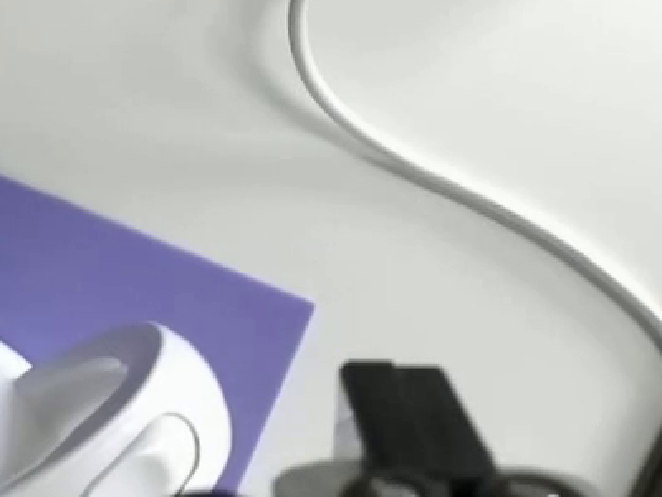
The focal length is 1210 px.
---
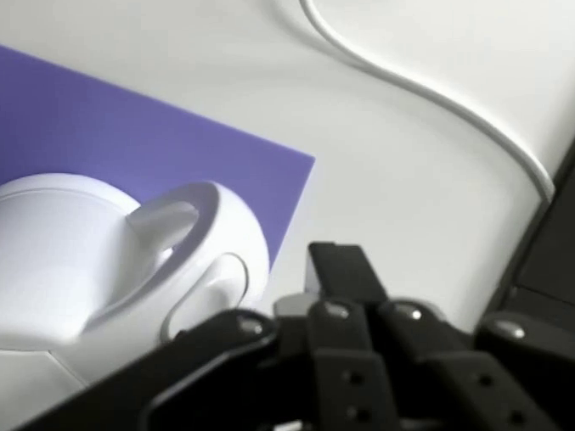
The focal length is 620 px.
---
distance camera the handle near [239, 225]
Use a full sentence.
The handle near [239, 225] has a depth from the camera of 22.6 centimeters.
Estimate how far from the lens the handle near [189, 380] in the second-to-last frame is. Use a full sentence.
Measured from the camera, the handle near [189, 380] in the second-to-last frame is 30.1 centimeters away.
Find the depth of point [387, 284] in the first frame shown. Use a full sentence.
The distance between the lens and point [387, 284] in the first frame shown is 46.0 centimeters.
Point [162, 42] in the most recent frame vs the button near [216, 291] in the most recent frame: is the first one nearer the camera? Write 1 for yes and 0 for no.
0
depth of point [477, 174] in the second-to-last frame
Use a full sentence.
The distance between the lens and point [477, 174] in the second-to-last frame is 46.2 centimeters.
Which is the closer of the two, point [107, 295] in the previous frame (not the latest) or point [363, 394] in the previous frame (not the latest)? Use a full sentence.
Of point [107, 295] in the previous frame (not the latest) and point [363, 394] in the previous frame (not the latest), nearest the camera position is point [363, 394] in the previous frame (not the latest).
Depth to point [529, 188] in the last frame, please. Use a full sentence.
Point [529, 188] in the last frame sits 41.0 centimeters from the camera.
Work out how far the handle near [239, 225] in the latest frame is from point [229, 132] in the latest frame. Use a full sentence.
Measured in 3D, the distance from the handle near [239, 225] in the latest frame to point [229, 132] in the latest frame is 14.1 centimeters.
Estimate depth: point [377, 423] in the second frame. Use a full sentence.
Seen from the camera, point [377, 423] in the second frame lies at a depth of 8.8 centimeters.
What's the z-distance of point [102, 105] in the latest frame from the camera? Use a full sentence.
The camera sees point [102, 105] in the latest frame at a depth of 33.6 centimeters.
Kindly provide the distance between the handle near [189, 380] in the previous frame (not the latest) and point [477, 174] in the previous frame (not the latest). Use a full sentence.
The distance of the handle near [189, 380] in the previous frame (not the latest) from point [477, 174] in the previous frame (not the latest) is about 19.3 centimeters.
